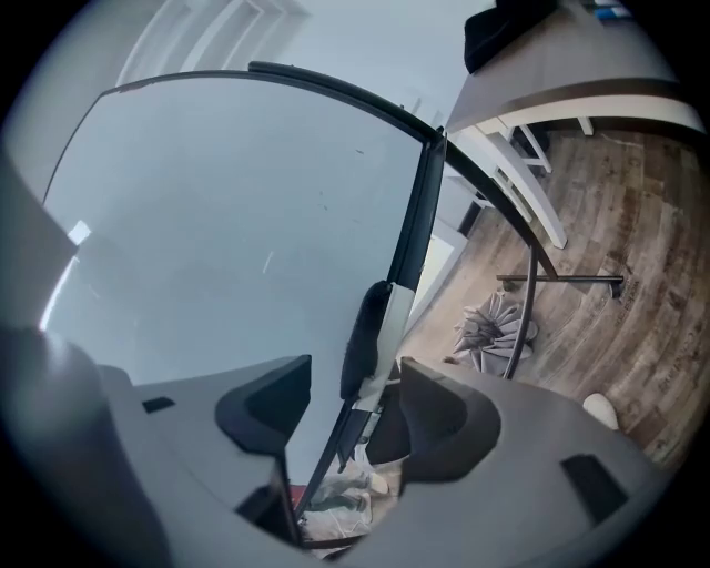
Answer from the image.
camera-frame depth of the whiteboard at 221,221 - 14.9 cm
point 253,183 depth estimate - 15.6 cm
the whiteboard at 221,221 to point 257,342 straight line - 13.9 cm
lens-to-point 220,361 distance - 15.1 cm
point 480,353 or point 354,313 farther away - Point 480,353
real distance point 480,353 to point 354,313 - 72.2 cm
